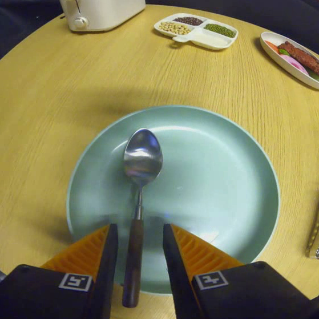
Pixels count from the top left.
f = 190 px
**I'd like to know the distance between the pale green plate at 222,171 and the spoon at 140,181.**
8 centimetres

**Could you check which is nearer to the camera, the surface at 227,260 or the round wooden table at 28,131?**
the surface at 227,260

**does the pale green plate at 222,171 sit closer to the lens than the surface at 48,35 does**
yes

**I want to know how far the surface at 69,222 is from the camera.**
14 centimetres

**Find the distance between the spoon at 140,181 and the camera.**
17 centimetres

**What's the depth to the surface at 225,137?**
19 centimetres

